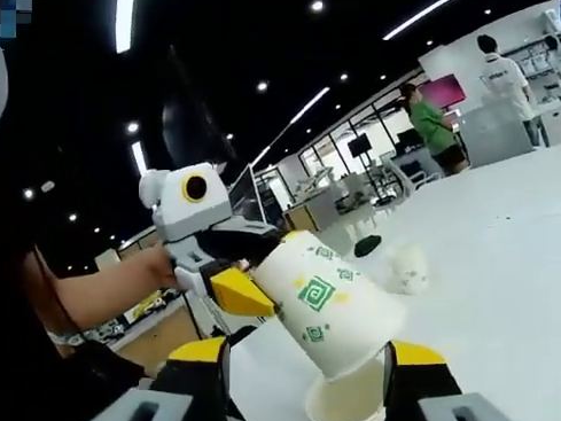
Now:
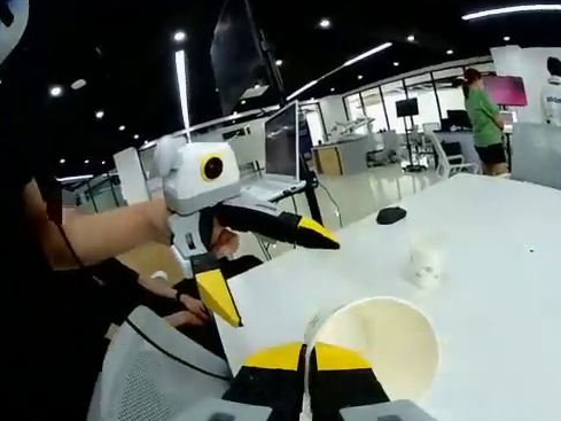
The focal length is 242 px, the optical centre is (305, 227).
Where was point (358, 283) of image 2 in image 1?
hidden
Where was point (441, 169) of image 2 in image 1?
[407, 191]
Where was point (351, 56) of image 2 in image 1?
[295, 112]
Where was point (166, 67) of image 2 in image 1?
[127, 160]
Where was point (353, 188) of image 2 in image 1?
[331, 238]
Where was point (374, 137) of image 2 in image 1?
[337, 185]
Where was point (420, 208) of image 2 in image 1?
[391, 227]
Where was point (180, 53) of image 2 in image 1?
[136, 145]
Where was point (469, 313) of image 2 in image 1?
[466, 297]
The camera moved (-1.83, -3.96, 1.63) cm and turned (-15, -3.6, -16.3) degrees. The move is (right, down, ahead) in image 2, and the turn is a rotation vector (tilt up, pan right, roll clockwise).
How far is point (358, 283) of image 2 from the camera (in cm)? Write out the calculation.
In image 1: hidden, so can't triangulate
Depth by eye ≈ 45.7 cm
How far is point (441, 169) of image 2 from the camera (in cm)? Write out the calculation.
In image 1: (407, 191)
Lens distortion: too large to triangulate
Depth by eye ≈ 215.8 cm
